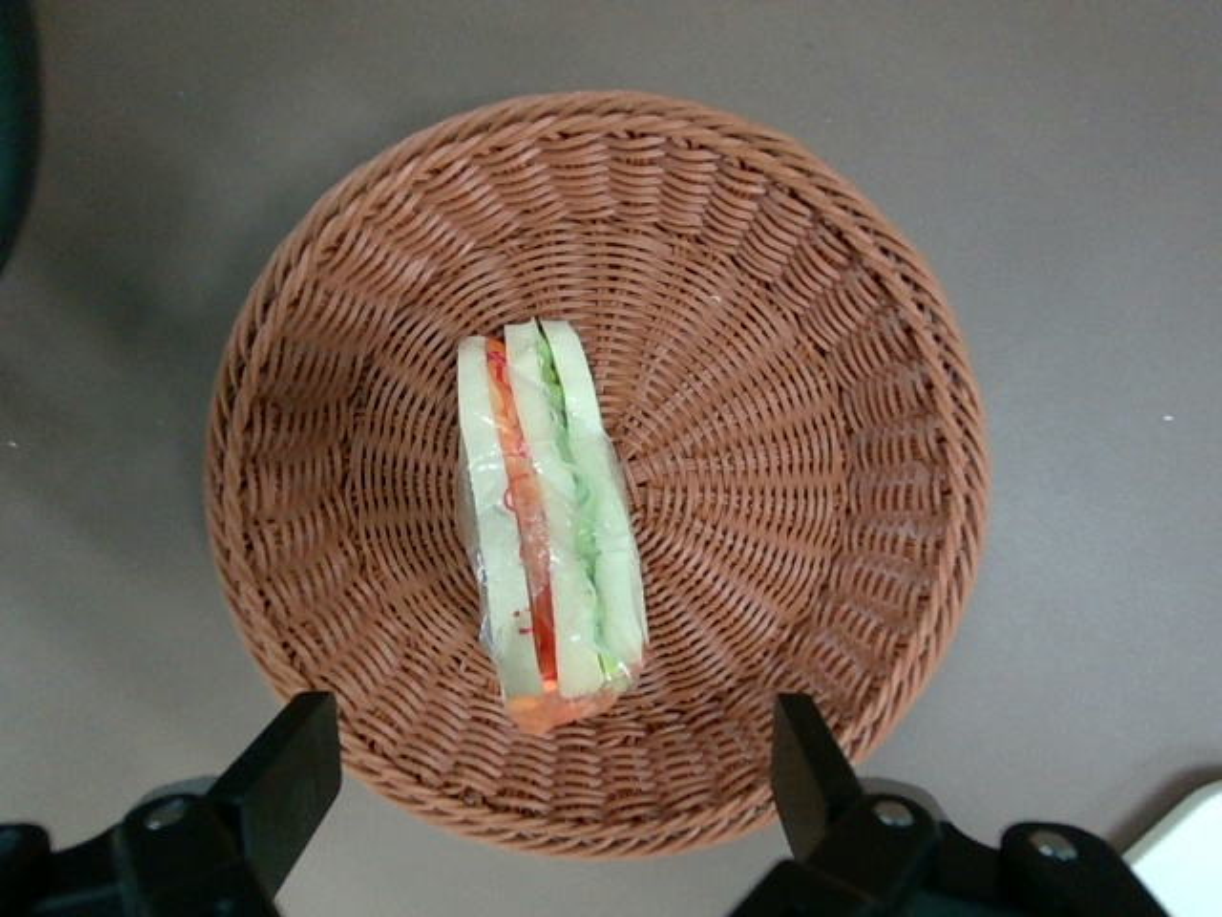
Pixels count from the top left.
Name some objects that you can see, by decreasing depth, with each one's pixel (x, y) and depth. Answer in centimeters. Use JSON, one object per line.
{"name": "brown wicker basket", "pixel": [793, 409], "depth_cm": 31.0}
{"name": "wrapped sandwich", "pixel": [554, 554], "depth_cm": 23.1}

